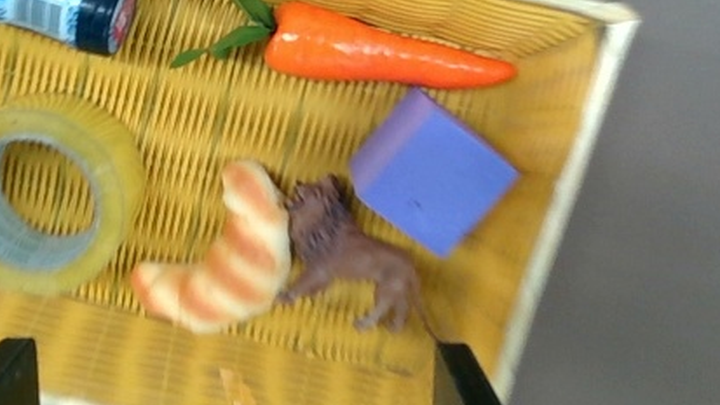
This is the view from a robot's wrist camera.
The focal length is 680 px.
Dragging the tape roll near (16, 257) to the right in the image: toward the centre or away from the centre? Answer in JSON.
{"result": "toward the centre"}
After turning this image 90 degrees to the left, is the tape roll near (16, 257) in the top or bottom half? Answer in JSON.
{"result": "bottom"}
